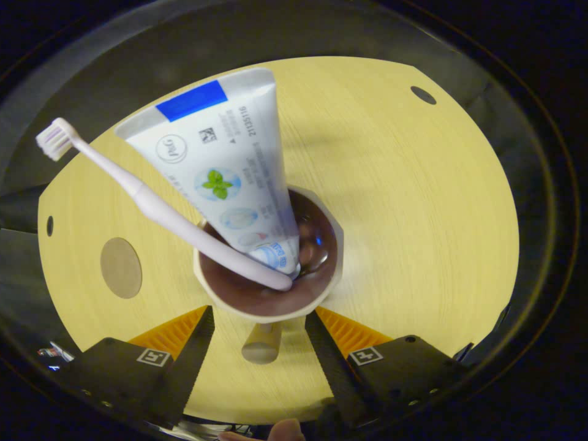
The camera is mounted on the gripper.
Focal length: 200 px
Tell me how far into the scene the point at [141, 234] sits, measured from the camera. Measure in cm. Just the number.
19.1
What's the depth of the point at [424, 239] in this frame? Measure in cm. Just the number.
19.7
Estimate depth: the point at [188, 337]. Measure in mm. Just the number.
81
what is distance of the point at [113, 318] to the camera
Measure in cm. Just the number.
16.3
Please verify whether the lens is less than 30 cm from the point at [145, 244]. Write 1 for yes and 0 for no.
1
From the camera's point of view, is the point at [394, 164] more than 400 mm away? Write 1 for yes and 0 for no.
0
